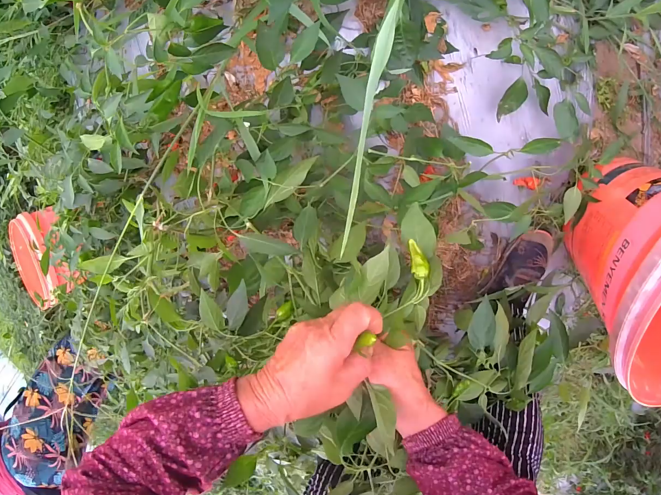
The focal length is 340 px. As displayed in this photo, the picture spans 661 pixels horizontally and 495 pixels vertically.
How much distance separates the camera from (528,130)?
0.445 meters

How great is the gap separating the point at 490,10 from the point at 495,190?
307mm

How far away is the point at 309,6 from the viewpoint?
0.444m

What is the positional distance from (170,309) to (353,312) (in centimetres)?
19.4

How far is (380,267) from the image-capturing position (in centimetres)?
31.0

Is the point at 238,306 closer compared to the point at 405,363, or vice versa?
the point at 405,363

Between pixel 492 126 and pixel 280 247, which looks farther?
pixel 492 126

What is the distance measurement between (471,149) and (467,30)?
0.239 m

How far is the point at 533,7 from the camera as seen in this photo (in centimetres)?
25.3

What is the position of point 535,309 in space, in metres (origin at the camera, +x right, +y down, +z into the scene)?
(0.334, 0.103, 0.468)

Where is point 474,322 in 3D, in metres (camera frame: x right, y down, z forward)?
(0.180, 0.095, 0.386)

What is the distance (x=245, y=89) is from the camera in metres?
0.569

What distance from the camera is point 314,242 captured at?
425 millimetres

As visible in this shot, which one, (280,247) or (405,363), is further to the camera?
(280,247)

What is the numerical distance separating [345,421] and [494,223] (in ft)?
1.406

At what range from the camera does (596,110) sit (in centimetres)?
42.2

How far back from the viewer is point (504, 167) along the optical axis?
48.7cm

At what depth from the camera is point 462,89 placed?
17.94 inches

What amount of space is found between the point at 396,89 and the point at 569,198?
318 mm

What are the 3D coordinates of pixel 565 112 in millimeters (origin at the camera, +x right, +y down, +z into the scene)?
(322, -189, 352)

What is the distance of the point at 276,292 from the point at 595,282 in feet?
1.551
